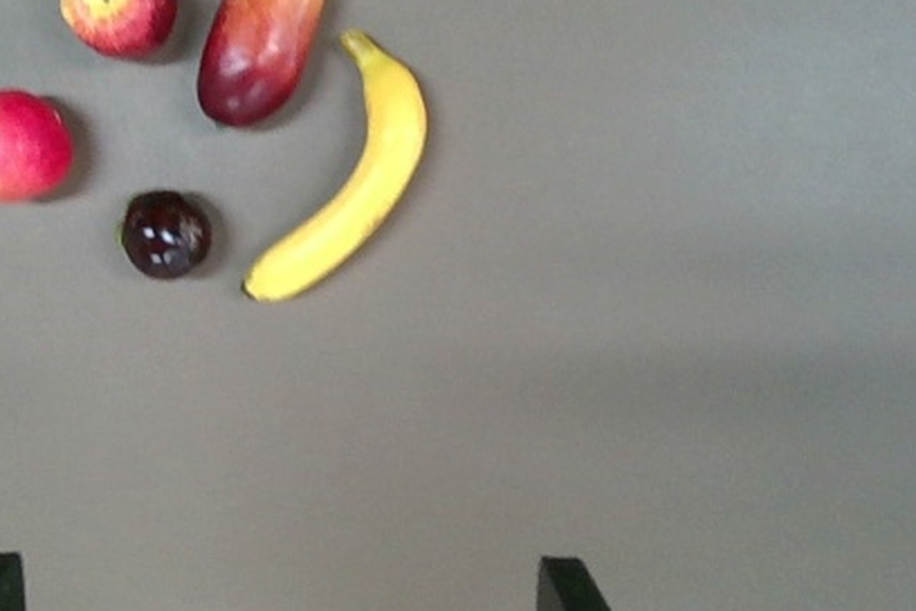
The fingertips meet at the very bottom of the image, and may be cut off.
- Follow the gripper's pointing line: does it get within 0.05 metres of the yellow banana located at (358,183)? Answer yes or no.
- No.
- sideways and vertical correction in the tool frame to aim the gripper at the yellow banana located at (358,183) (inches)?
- Right by 1.0 inches / up by 3.3 inches.
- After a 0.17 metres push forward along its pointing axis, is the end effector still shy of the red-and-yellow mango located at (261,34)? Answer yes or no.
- Yes.
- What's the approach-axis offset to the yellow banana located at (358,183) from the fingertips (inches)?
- 16.2 inches.
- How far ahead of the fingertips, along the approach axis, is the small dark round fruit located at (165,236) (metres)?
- 0.409 metres.
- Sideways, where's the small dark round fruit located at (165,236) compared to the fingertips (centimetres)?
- Left by 10.1 centimetres.
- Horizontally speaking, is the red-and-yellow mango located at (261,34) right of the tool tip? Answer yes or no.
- No.
